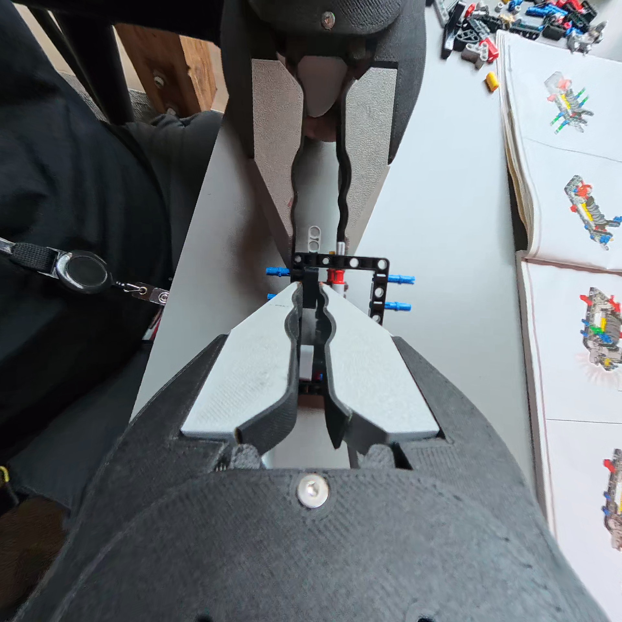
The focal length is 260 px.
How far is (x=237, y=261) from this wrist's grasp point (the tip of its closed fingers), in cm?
7.5

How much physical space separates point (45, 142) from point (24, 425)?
0.742ft

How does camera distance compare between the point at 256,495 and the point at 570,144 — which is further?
the point at 570,144

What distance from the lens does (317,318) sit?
5.76 inches

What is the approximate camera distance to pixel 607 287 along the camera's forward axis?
23.1cm

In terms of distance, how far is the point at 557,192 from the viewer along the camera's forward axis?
240 mm

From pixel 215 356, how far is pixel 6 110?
21.7 centimetres

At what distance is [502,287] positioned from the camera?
223 mm

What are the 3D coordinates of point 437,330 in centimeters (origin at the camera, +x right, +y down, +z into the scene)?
(10.1, 1.6, 20.8)

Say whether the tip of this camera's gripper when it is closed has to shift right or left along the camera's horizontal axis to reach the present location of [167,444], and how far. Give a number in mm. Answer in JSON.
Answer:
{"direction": "left", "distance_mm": 33}

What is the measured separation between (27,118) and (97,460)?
0.276 metres

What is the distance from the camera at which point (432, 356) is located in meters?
0.203

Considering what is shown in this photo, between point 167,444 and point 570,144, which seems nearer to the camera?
point 167,444

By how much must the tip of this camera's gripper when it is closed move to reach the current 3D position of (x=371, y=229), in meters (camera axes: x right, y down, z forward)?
(0.051, -0.054, 0.066)

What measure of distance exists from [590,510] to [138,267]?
1.341 ft

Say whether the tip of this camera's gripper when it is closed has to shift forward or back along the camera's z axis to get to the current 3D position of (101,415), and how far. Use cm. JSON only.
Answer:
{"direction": "forward", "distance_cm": 9.9}

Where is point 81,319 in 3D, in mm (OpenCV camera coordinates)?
(-174, 7, 198)

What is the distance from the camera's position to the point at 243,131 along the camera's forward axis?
130mm

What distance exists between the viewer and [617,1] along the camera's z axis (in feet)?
1.060

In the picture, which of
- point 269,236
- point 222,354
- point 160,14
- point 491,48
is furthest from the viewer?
point 491,48

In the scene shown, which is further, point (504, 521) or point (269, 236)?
point (269, 236)

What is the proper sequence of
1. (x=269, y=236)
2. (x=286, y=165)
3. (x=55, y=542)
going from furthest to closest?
(x=55, y=542)
(x=269, y=236)
(x=286, y=165)

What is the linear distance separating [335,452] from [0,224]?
249mm

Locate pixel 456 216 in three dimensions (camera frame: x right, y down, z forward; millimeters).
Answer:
(130, -84, 232)

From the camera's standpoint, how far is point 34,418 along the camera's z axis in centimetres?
22.2

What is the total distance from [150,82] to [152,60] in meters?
0.076

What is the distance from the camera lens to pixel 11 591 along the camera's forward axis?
0.657m
